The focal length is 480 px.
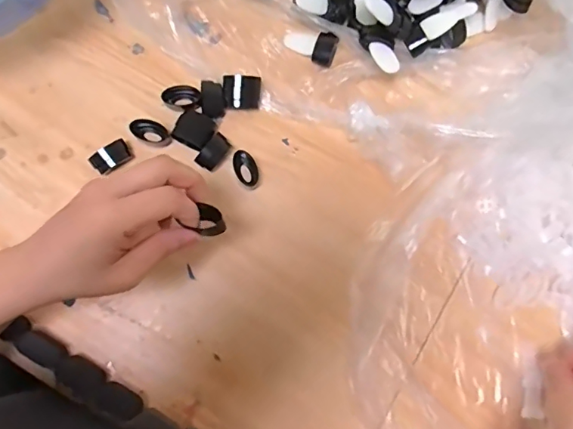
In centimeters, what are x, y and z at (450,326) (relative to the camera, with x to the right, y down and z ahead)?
(14.4, 9.8, 41.5)

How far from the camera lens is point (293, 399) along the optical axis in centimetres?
39.0

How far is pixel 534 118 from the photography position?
1.195 ft

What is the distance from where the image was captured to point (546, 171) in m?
0.43

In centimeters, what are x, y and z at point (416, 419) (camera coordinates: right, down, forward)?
(10.8, 17.0, 39.4)

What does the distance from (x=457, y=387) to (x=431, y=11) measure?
1.116 feet

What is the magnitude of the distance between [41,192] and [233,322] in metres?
0.21

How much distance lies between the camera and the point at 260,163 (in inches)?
17.04

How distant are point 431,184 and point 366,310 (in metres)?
0.12

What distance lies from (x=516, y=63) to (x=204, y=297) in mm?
357

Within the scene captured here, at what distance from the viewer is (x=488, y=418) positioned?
15.88 inches

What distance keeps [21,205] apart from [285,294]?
0.24m

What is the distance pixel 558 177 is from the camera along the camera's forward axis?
0.43m

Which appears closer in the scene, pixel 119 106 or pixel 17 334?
pixel 17 334

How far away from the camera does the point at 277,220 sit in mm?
423

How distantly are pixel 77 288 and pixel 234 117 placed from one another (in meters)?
0.22

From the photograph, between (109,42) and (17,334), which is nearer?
(17,334)

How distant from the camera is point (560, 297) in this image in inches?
16.50

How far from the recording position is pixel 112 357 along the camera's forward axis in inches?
15.46

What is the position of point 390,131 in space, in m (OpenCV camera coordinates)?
(0.088, -0.070, 0.401)
